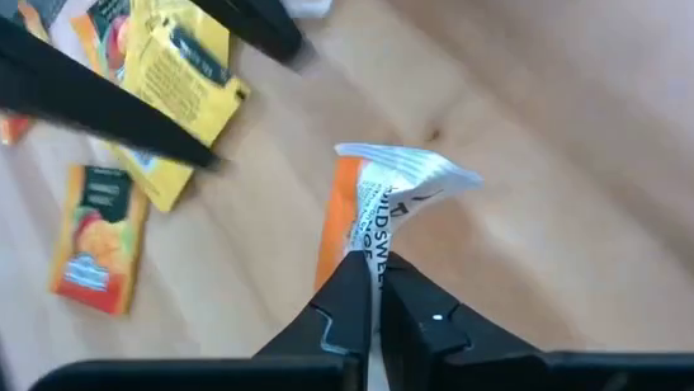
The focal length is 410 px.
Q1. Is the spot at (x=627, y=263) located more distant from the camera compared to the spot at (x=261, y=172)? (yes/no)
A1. No

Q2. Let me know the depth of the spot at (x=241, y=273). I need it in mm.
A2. Approx. 185 mm

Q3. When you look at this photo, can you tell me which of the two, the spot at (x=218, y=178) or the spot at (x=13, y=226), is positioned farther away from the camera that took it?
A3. The spot at (x=13, y=226)

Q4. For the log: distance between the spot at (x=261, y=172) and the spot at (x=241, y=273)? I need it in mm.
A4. Approx. 47 mm

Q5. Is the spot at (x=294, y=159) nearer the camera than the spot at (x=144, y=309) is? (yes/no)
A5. Yes

